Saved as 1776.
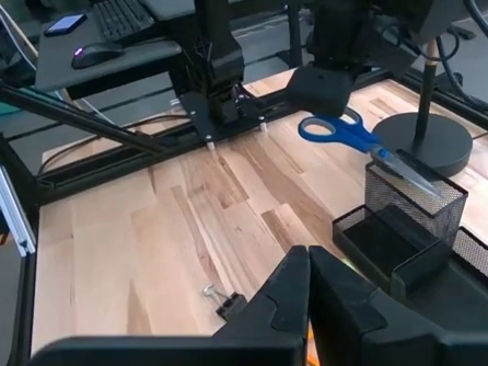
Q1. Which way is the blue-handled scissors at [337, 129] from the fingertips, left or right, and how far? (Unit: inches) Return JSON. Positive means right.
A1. {"right_in": 2.3}

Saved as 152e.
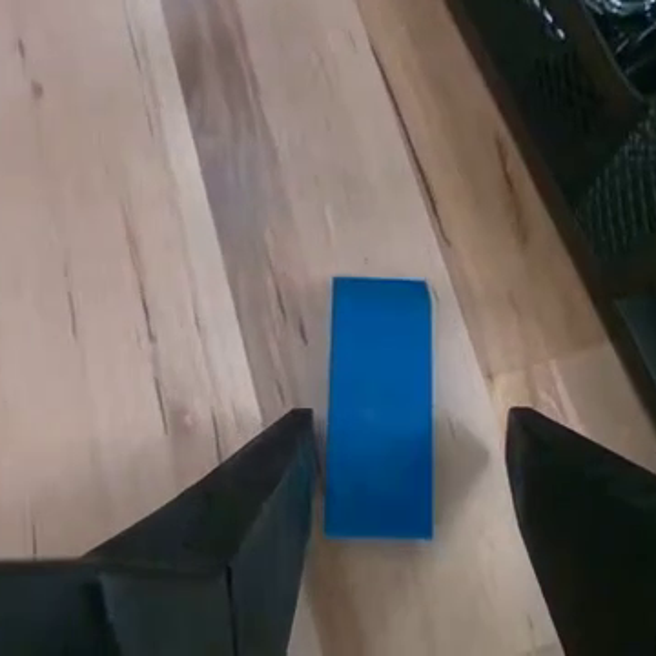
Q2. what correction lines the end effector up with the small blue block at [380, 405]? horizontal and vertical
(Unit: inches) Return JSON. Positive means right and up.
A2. {"right_in": -0.3, "up_in": 0.2}

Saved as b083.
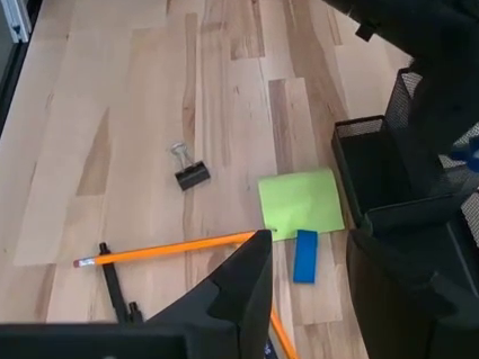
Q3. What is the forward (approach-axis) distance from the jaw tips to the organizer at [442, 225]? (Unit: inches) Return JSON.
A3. {"value_in": 8.6}

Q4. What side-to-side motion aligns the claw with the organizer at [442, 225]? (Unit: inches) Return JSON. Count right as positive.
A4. {"right_in": 5.7}

